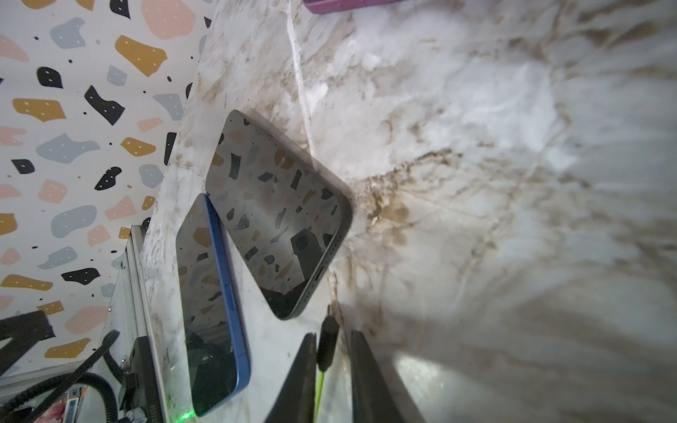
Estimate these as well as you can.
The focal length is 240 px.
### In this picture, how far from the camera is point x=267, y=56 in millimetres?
About 187 millimetres

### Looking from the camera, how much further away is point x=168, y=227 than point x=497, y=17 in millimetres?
About 203 millimetres

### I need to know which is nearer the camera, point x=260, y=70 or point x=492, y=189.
Point x=492, y=189

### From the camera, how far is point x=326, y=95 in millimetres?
About 135 millimetres

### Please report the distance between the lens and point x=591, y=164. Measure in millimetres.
About 63 millimetres

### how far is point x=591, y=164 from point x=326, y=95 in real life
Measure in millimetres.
About 114 millimetres

